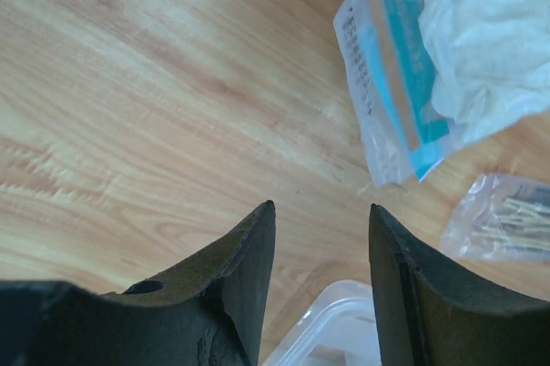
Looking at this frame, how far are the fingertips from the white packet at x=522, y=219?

0.153 m

